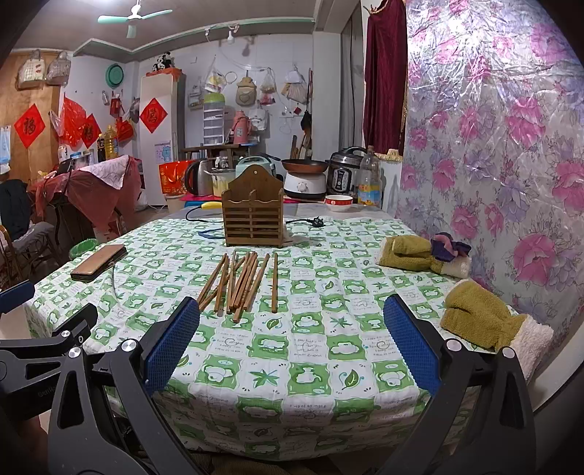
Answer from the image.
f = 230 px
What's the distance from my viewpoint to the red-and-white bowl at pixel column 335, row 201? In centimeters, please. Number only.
91.5
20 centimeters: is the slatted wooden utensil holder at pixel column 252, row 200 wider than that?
no
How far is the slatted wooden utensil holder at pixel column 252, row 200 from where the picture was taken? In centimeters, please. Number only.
51.7
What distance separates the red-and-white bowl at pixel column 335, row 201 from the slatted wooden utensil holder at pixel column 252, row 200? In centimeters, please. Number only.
48.5
